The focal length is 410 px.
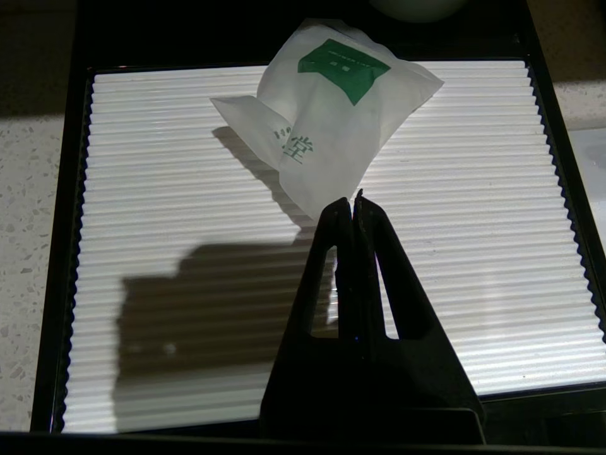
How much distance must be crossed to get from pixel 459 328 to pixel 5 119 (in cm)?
27.5

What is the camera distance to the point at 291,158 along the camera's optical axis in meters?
0.14

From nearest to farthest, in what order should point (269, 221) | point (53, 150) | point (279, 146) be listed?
1. point (279, 146)
2. point (269, 221)
3. point (53, 150)

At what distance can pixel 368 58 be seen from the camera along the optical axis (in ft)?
0.53

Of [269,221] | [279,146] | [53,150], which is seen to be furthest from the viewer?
[53,150]

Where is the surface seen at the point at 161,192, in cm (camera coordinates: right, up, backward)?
(-5.6, 1.4, -16.6)

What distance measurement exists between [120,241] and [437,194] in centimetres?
13.0

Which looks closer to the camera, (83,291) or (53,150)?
(83,291)

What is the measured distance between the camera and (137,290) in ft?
0.50

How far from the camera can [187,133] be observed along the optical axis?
0.17 metres

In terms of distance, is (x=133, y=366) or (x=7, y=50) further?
(x=7, y=50)

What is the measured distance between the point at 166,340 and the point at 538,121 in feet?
0.61

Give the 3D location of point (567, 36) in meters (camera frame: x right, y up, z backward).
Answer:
(0.187, 0.135, -0.282)

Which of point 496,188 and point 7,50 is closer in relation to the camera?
point 496,188

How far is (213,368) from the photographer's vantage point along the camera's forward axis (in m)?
0.15

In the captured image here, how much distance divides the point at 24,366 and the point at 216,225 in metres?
0.13

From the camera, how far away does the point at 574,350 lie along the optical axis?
152 millimetres

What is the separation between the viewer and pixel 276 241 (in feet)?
0.53

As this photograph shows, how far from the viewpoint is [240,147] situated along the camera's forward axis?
0.569 ft

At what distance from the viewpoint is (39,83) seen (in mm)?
258

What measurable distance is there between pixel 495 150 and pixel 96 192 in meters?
0.17

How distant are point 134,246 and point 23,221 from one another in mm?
114

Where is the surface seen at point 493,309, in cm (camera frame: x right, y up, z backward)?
(7.5, -3.2, -15.8)
